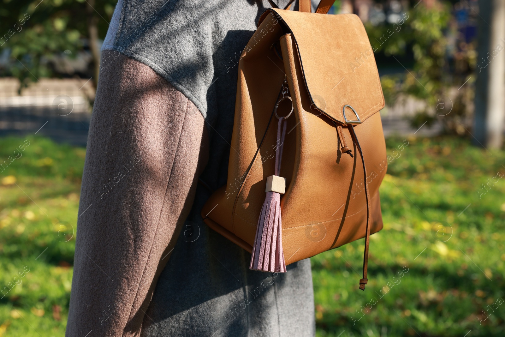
**Question:** how long is the tassel keychain
**Answer:** approx. 211 mm

**Question:** What's the distance to the leather drawstring cord at pixel column 367, row 196 from the camera position?
**Answer:** approx. 806 mm

